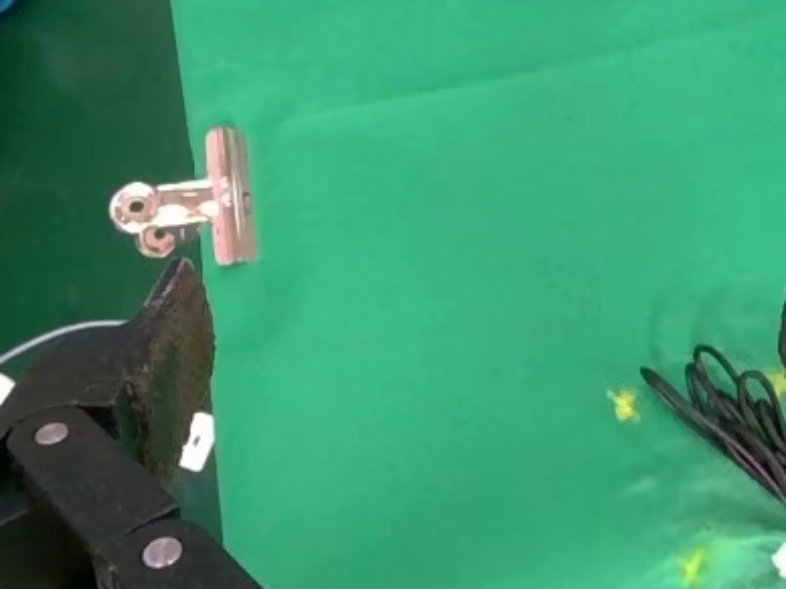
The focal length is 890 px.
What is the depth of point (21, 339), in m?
1.172
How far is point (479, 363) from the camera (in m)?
0.380
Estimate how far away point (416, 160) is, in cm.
42.1
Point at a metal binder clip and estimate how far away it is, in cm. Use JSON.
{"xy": [159, 213], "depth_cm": 41.7}
